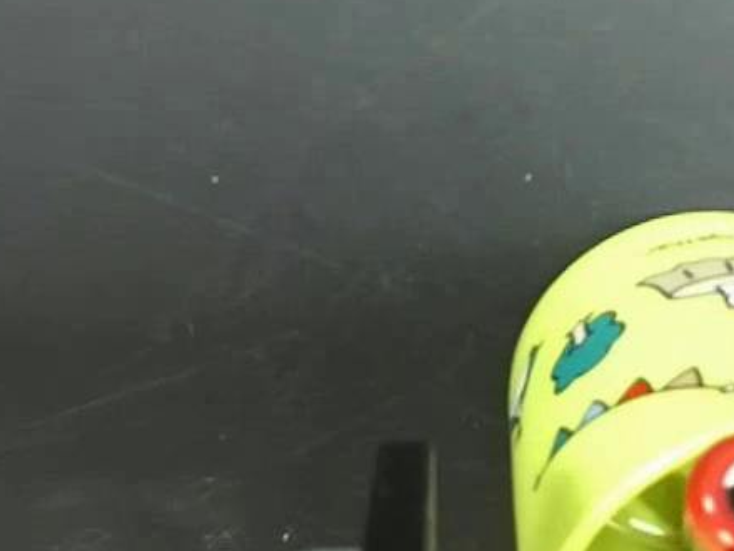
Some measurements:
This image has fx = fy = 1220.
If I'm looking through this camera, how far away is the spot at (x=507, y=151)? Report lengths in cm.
25.5 cm

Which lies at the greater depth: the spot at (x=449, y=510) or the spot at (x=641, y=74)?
The spot at (x=449, y=510)

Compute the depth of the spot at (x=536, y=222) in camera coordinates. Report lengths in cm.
26.0 cm

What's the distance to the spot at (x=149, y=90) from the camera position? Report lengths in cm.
25.6 cm

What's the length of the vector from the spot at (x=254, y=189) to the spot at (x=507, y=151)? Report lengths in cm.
5.4 cm

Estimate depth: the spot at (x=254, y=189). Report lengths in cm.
26.2 cm

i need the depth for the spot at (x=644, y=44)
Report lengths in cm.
24.6 cm

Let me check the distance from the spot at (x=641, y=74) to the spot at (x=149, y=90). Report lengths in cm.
10.0 cm

